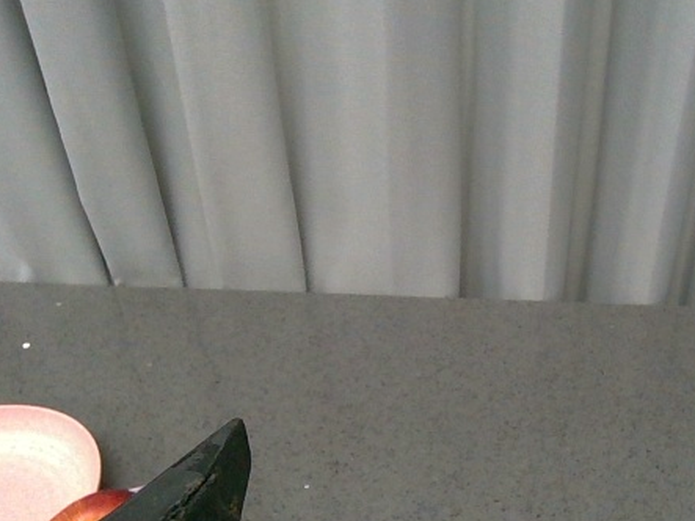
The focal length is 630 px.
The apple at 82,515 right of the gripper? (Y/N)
N
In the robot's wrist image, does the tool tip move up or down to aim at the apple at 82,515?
Down
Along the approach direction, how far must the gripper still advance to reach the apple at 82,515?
14.5 centimetres
